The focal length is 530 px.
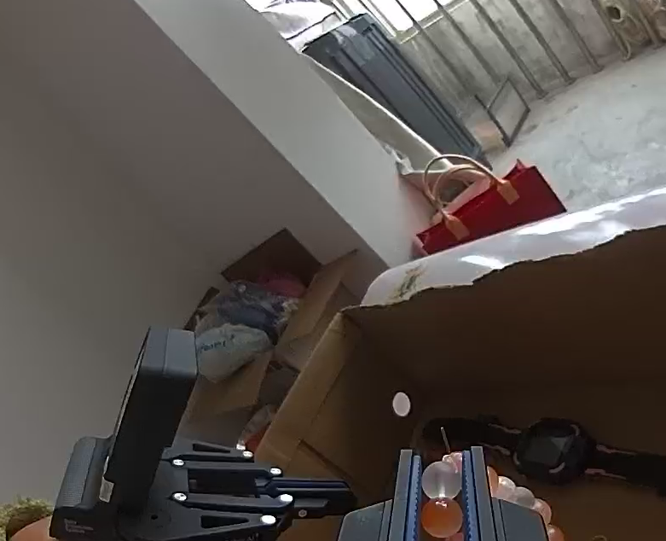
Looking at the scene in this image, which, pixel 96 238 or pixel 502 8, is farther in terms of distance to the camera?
pixel 502 8

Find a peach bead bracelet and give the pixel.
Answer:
(442, 505)

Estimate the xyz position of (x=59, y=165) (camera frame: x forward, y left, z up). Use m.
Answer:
(1.295, 0.769, 0.302)

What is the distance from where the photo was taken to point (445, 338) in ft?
1.051

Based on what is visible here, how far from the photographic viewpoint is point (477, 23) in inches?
74.93

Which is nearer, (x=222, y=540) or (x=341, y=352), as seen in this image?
(x=222, y=540)

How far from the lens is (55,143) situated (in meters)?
1.297

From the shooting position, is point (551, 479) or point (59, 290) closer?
point (551, 479)

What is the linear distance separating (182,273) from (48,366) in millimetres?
458

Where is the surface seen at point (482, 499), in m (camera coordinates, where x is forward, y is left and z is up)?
(0.093, -0.028, -0.045)

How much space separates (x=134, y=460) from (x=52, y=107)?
137.4 cm

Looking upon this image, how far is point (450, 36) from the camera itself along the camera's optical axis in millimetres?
1995

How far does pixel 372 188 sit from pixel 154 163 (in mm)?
547

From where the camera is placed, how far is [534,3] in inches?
68.17

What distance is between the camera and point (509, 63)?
6.422 feet

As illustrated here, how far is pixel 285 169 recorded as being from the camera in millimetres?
1087

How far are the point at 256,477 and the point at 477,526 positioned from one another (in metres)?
0.199

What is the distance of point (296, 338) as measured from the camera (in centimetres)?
106.8

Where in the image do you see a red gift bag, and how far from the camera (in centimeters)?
(485,198), 111.4 centimeters
